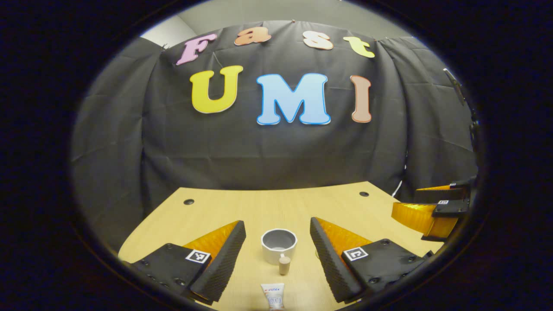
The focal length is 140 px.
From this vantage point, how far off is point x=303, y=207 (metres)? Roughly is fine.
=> 0.52 metres
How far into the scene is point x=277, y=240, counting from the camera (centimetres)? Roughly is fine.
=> 30 centimetres
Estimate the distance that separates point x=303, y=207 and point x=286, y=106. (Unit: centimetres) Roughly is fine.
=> 51 centimetres
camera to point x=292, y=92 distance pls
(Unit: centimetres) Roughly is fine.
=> 57 centimetres
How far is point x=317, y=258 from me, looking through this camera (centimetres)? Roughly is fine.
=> 27 centimetres
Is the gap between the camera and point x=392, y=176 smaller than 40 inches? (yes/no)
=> yes
